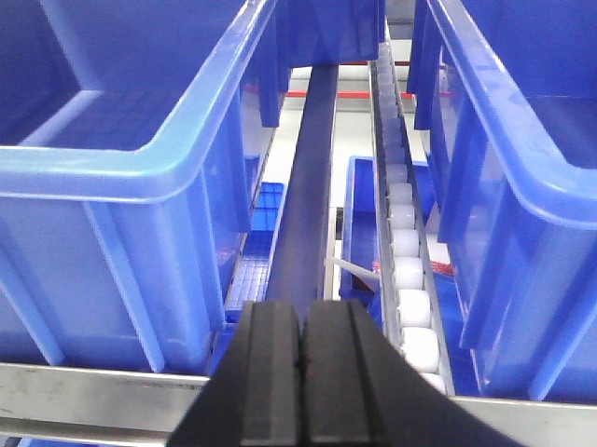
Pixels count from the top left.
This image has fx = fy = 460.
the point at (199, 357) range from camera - 288mm
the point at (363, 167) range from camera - 1164mm
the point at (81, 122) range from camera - 581mm
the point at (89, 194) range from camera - 187mm
